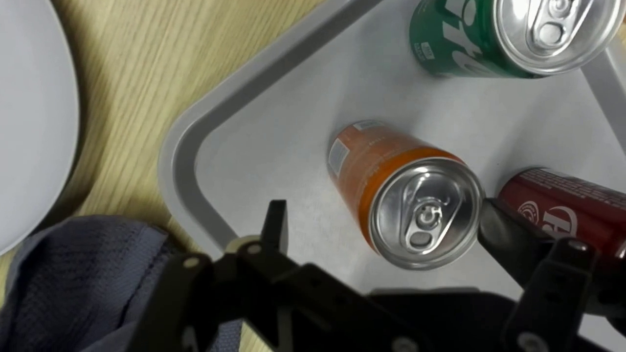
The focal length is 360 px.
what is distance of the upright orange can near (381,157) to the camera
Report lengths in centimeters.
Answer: Somewhere near 16.7 centimeters.
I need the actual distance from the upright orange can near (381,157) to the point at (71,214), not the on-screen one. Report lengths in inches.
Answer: I'd say 9.0 inches.
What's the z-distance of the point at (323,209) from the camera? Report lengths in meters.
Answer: 0.263 meters or so.
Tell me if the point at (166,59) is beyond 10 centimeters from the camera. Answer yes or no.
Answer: Yes
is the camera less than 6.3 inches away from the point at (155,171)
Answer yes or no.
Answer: No
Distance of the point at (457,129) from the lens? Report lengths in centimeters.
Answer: Maybe 25.4 centimeters.
